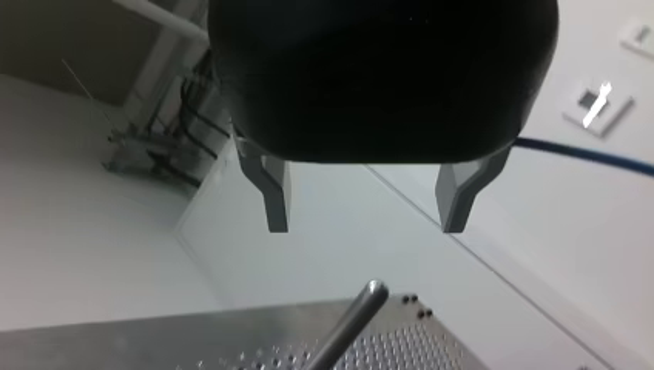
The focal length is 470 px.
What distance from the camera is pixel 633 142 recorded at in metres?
1.246

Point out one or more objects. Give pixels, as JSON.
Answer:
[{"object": "cable", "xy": [586, 154]}]

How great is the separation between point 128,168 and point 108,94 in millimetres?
652

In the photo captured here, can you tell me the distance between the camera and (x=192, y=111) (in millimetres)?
1976

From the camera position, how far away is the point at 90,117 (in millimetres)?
2204

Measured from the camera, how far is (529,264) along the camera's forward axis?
1286 millimetres

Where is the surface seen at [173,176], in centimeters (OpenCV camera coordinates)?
(-71.0, -10.3, 209.9)

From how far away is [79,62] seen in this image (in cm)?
223.3

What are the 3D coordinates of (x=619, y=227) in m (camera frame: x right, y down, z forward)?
(0.722, 0.070, 1.184)

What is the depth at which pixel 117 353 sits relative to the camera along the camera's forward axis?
0.980ft

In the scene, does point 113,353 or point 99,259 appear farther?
point 99,259

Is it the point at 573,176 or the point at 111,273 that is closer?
the point at 573,176

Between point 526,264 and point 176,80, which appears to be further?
point 176,80

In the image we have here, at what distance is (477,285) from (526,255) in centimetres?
28.2

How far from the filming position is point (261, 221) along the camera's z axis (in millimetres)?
1521

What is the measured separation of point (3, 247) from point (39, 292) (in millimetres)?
174

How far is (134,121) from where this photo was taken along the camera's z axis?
75.14 inches

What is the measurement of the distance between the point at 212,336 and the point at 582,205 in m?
1.154
